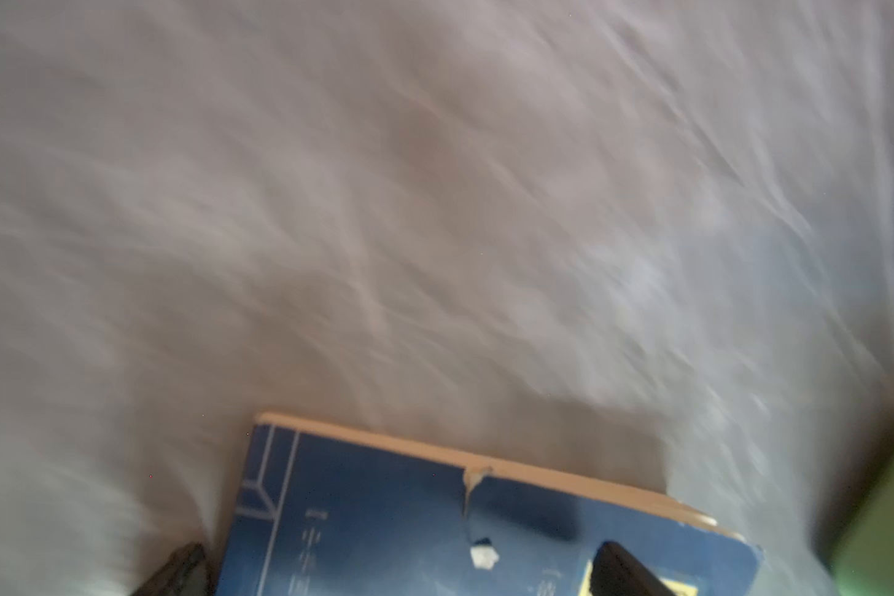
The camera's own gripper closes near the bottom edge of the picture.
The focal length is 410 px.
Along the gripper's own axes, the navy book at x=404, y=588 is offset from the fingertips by 0.1 cm to the right, 0.1 cm down and 0.3 cm back.
